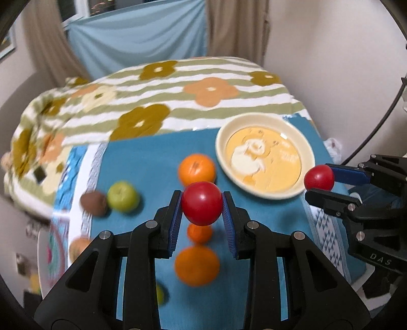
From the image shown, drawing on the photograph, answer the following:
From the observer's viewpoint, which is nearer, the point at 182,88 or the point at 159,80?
the point at 182,88

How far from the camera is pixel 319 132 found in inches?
30.23

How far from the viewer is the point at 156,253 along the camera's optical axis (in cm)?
6.3

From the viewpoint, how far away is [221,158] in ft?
0.835

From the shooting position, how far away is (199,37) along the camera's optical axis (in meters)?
1.152

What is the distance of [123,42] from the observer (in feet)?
3.284

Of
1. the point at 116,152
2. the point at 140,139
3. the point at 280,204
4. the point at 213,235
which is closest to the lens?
the point at 213,235

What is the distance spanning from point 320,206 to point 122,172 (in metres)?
0.316

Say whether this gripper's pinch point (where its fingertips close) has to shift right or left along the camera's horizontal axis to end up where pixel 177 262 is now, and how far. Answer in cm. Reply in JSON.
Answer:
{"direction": "left", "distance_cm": 3.1}

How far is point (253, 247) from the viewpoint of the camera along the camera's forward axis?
6.3 centimetres

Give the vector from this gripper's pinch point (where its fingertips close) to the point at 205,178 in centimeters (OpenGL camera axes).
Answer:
(0.4, 0.1, -9.9)

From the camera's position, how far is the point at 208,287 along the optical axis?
0.534ft

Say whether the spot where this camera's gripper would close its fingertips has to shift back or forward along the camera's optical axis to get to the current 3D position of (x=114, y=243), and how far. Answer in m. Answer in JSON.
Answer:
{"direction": "back", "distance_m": 0.069}

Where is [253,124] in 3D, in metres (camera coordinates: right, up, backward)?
(0.114, 0.069, -0.334)

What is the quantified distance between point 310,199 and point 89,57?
175.9 centimetres

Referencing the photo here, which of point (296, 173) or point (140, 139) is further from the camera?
point (140, 139)

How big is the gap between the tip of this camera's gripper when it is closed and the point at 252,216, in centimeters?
14.0

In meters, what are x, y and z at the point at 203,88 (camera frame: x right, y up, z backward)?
(0.008, 0.350, -0.776)

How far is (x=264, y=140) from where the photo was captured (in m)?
0.316

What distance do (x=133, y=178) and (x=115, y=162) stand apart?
6.5cm

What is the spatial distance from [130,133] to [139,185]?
42.2 cm

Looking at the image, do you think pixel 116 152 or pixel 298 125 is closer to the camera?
pixel 116 152

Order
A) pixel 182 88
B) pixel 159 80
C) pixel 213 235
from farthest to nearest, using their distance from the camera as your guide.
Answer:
pixel 159 80
pixel 182 88
pixel 213 235

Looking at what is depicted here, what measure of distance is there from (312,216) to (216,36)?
4.529 ft

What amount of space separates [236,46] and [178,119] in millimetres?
1078

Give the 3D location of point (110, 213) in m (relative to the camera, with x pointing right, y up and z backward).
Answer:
(-0.162, -0.102, -0.229)

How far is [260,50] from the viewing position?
43.01 inches
